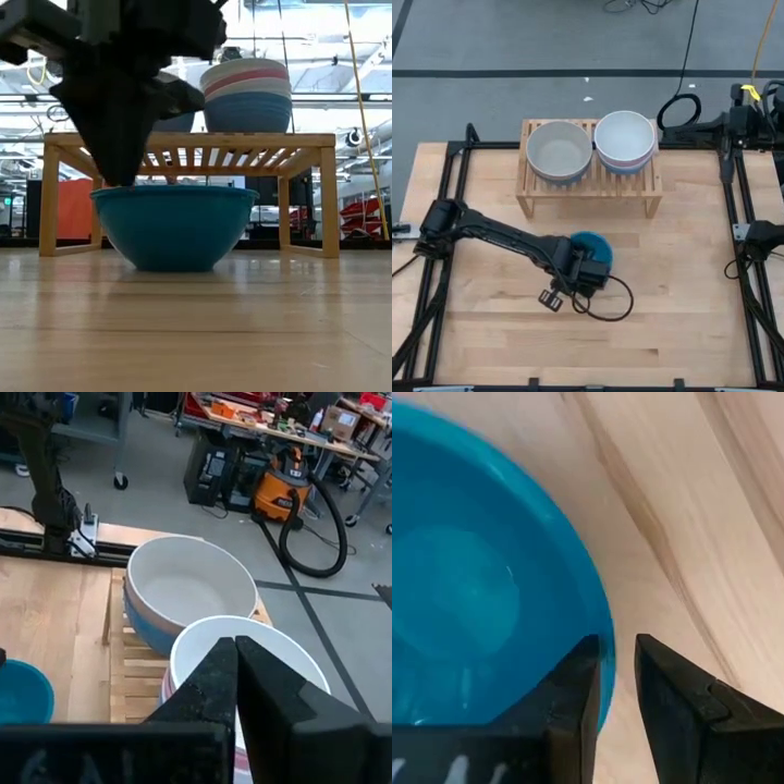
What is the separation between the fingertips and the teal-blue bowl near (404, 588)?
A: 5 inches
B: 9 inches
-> A: 5 inches
